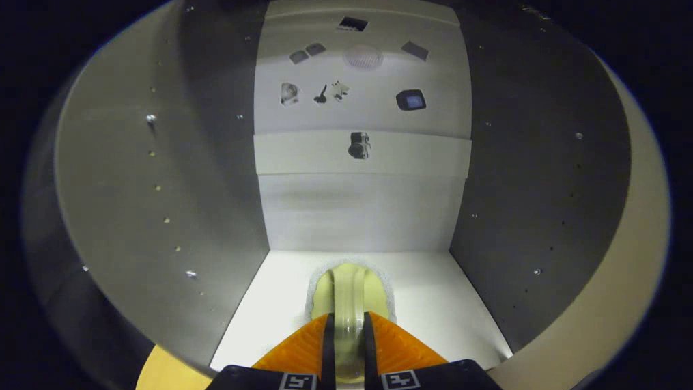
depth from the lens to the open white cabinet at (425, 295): 253 millimeters
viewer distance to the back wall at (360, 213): 339 millimeters
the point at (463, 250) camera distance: 313 millimeters
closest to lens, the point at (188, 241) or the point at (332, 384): the point at (332, 384)
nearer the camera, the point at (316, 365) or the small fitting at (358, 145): the point at (316, 365)
